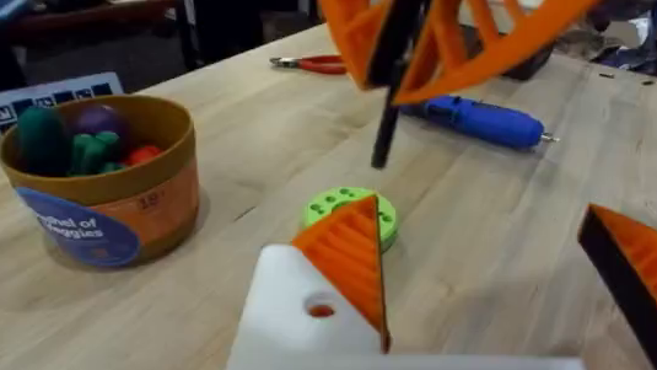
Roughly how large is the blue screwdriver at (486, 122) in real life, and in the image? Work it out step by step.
True size ≈ 19.9 cm
Edge pixels: (416, 104), (557, 140)
Size in the image = √((557 - 416)² + (140 - 104)²) = 146 px
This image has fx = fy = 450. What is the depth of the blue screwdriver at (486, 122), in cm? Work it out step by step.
Distance from the camera = focal length × true size / size in the image = 450 × 19.9 / 146 = 61.3 cm
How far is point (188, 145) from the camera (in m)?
0.366
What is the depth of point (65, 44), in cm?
324.2
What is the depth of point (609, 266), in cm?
17.3
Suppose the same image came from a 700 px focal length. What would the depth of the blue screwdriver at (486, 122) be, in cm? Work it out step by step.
Distance from the camera = focal length × true size / size in the image = 700 × 19.9 / 146 = 95.4 cm
